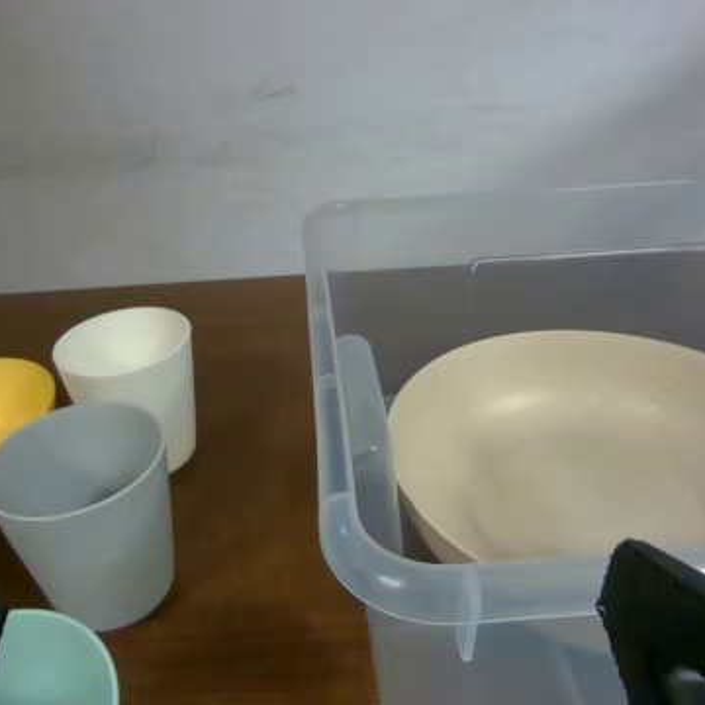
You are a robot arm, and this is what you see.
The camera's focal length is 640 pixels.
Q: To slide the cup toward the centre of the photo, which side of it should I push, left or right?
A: left
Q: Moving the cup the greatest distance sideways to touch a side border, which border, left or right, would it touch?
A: right
